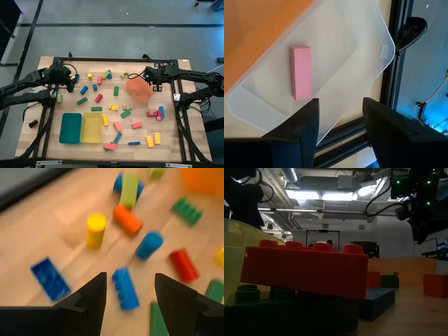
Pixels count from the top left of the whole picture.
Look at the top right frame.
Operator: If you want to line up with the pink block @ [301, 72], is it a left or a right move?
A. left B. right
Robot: A
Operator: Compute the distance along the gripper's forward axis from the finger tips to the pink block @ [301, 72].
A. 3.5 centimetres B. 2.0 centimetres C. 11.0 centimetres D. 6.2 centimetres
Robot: C
